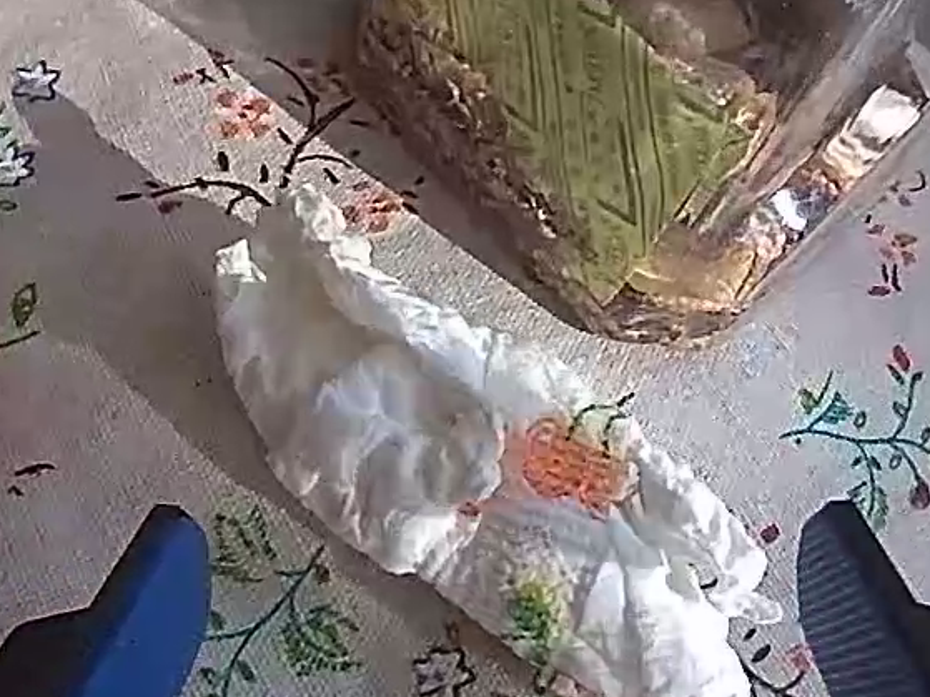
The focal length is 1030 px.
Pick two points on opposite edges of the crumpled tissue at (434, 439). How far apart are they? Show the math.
Real size ≈ 8.6 cm
Endpoints: (215, 286), (736, 651)
Size in the image = sqrt((736 - 215)^2 + (651 - 286)^2) = 636 px
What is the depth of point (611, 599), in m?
0.123
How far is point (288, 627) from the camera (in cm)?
13.6
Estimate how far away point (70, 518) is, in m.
0.135
